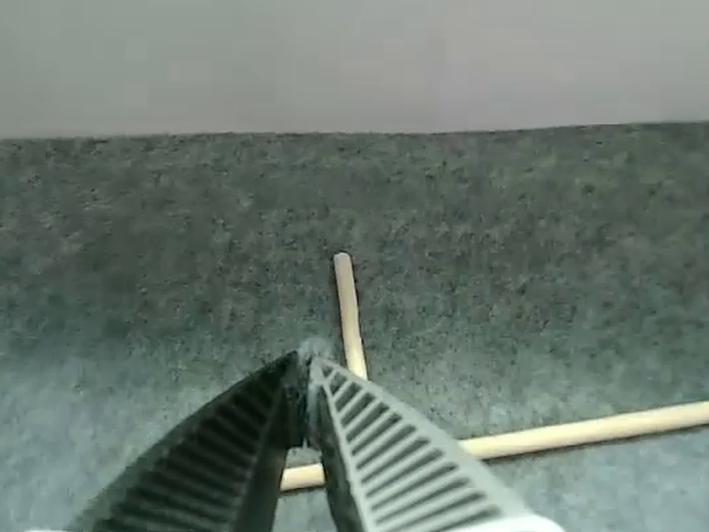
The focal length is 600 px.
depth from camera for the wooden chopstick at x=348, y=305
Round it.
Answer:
20 cm
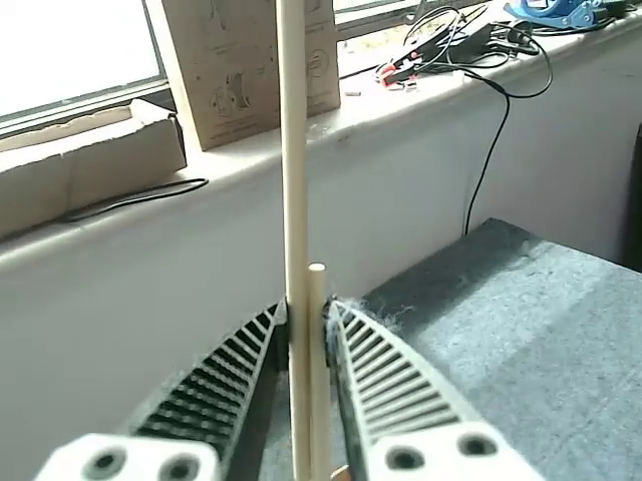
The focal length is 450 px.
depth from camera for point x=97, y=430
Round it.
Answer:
47 cm
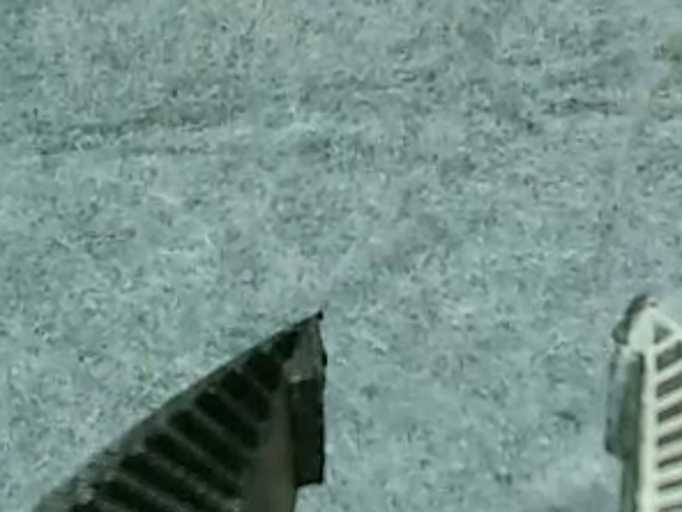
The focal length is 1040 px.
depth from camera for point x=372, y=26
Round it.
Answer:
22 cm
